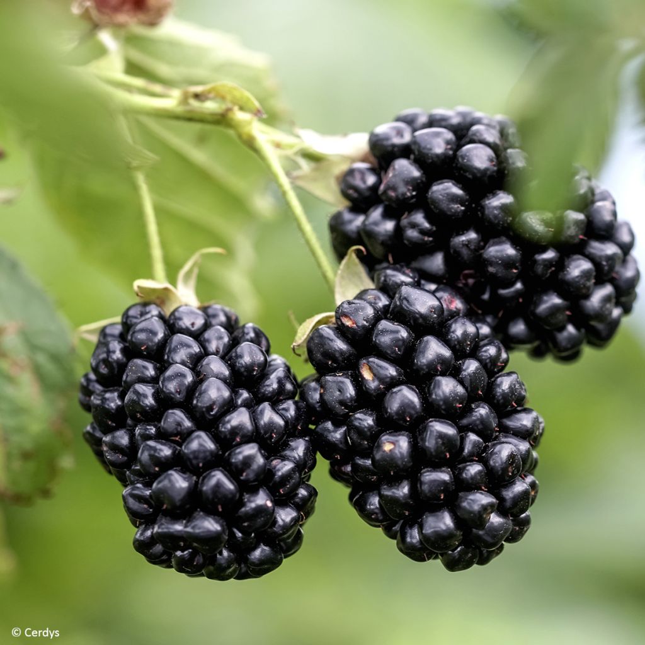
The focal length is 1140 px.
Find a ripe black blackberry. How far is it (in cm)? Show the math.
Position in the image: (489, 232)
Edge pixels: (354, 164), (628, 312)
Size in pixels = √((628 - 354)² + (312 - 164)²) = 311 px
Actual size ≈ 3.0 cm
Distance = focal length × actual size / size in pixels = 1140 × 3.0 / 311 = 11.0 cm
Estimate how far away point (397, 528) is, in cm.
10.1
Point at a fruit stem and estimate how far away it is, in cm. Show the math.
Position in the image: (190, 111)
Edge pixels: (97, 78), (325, 155)
Size in pixels = √((325 - 97)² + (155 - 78)²) = 241 px
Actual size ≈ 2.4 cm
Distance = focal length × actual size / size in pixels = 1140 × 2.4 / 241 = 11.4 cm
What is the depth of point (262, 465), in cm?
9.7
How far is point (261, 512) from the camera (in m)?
0.096
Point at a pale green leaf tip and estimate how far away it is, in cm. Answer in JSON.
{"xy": [351, 276], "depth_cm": 11.2}
